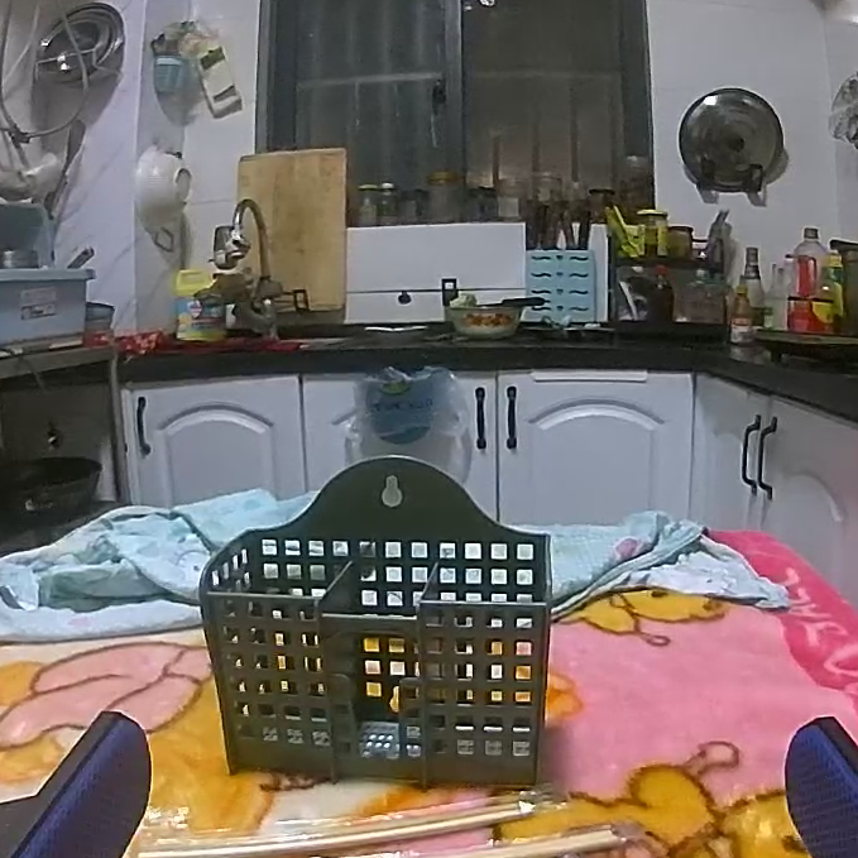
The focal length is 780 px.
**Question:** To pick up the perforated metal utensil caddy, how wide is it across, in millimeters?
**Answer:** 176 mm

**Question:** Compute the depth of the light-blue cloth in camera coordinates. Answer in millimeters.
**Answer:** 637 mm

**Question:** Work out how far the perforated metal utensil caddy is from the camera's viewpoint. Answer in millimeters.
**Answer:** 377 mm

